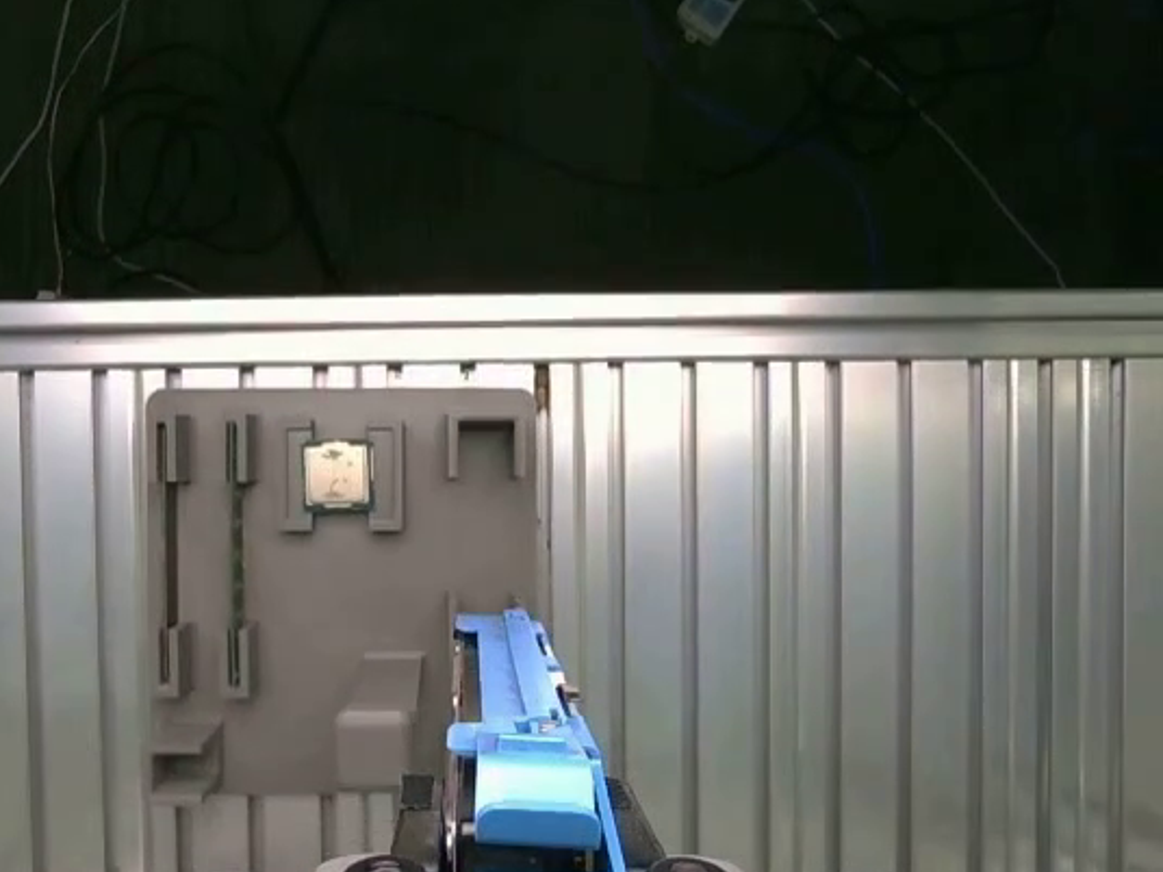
> Tell me if the grey parts holder @ (326, 526) would slide into a 4.1 in opening without touching the sides.
no
